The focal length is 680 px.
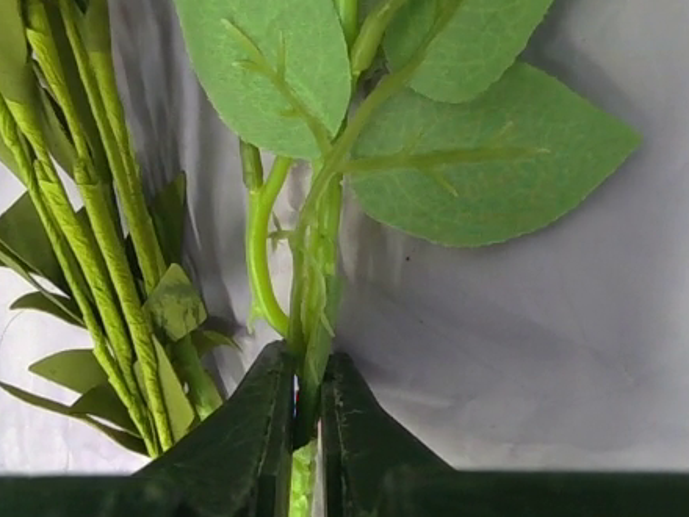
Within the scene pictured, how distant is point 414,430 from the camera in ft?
0.47

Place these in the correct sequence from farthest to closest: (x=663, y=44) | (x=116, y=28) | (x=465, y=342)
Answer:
(x=116, y=28) → (x=465, y=342) → (x=663, y=44)

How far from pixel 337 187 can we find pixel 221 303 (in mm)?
56

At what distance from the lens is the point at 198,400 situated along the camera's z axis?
0.508 ft

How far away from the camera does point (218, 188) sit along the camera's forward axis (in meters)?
0.15

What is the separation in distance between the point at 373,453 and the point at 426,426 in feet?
0.18

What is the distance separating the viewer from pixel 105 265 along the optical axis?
0.448 ft

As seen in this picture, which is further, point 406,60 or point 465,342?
point 465,342

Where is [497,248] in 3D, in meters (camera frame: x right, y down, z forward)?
(0.027, -0.002, 0.121)

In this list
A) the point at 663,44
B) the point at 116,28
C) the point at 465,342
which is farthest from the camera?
the point at 116,28

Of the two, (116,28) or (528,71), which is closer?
(528,71)

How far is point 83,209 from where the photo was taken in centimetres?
13.5

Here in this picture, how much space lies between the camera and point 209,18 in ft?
0.37

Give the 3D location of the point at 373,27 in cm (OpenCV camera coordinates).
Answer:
(0.4, -3.6, 10.8)

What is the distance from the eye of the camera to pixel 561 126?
0.11 metres

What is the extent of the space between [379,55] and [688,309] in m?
0.06

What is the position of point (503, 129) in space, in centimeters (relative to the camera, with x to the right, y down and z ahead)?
(2.5, -2.0, 10.8)

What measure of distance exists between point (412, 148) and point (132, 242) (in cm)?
6.3

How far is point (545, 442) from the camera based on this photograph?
0.13 metres

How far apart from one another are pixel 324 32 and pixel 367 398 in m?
0.06

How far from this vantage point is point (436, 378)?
13.6 cm

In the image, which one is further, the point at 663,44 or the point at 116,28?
the point at 116,28

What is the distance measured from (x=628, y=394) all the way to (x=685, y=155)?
41mm
